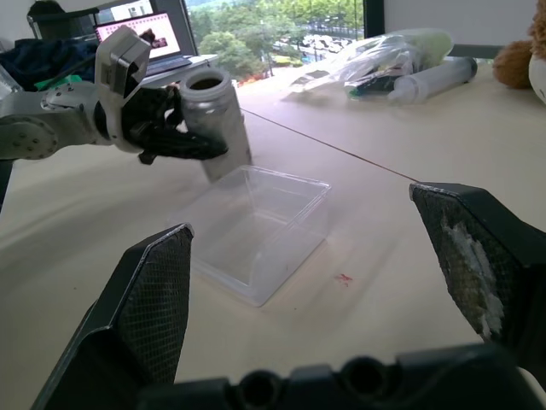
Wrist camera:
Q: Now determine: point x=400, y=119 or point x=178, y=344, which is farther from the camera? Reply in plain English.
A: My answer is point x=400, y=119.
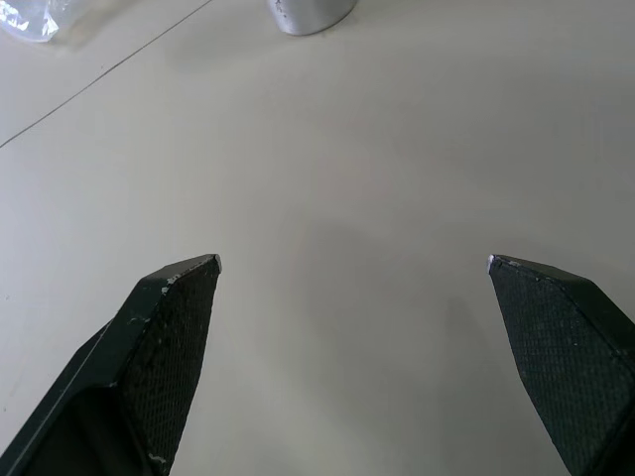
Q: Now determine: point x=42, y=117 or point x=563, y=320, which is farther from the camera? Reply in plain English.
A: My answer is point x=42, y=117.
